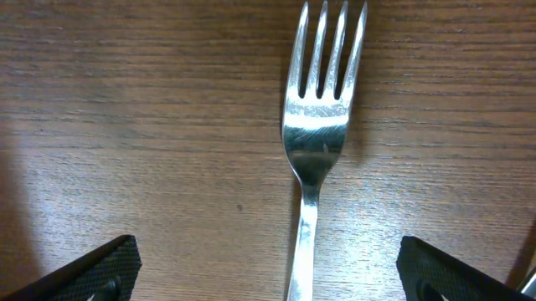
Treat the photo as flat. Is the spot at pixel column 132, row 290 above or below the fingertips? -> below
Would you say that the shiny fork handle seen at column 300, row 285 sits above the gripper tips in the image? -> no
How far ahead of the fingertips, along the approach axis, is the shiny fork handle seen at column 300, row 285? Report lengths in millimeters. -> 29
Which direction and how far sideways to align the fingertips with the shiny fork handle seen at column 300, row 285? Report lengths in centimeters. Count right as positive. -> +1.8
